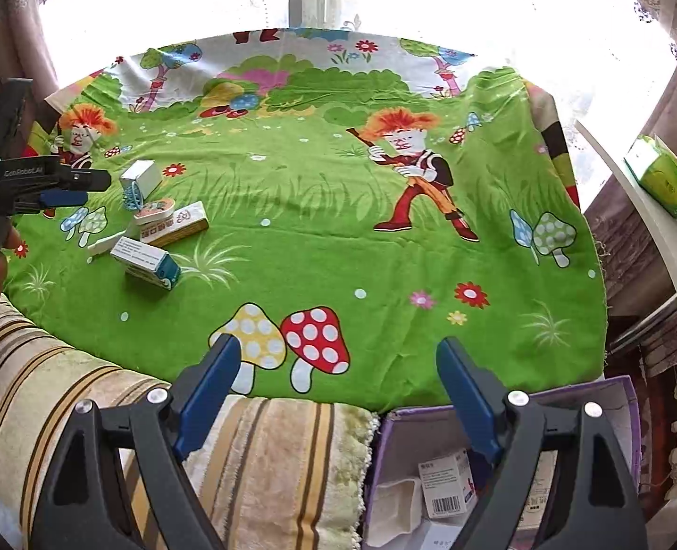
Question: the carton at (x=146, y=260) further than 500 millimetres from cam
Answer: No

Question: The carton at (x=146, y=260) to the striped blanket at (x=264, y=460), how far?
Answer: Close to 196 millimetres.

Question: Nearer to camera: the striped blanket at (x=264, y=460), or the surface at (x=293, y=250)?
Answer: The nearer one is the striped blanket at (x=264, y=460).

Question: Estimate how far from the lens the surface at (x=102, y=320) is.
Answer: 218 millimetres from the camera.

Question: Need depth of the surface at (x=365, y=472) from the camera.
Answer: It's about 166 millimetres away.

